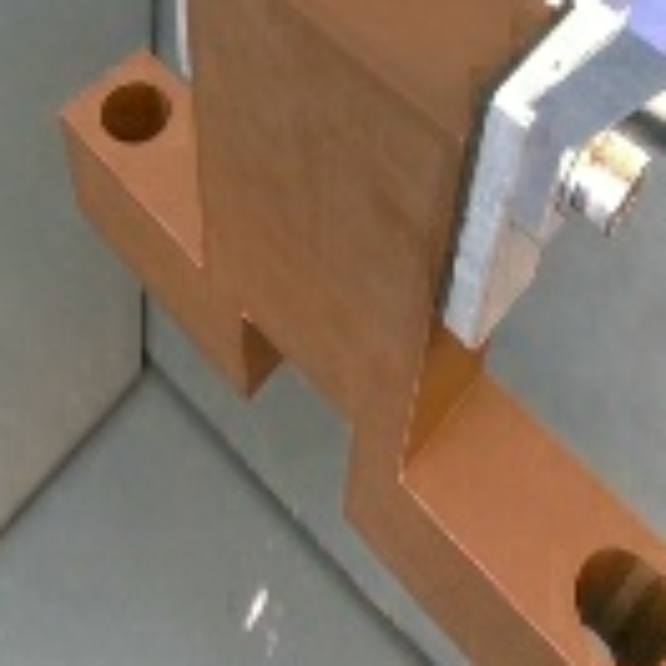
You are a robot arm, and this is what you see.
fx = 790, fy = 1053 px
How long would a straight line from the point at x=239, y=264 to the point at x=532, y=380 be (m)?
About 0.214 metres apart.
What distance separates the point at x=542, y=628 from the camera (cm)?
The point at x=542, y=628 sits about 14.7 centimetres away.
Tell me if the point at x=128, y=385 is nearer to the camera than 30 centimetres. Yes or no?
No.
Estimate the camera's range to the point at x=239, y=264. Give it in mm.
It's 167 millimetres away.
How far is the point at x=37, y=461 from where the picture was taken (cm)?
40.3 centimetres, roughly.
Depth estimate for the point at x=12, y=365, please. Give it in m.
Looks like 0.393 metres.
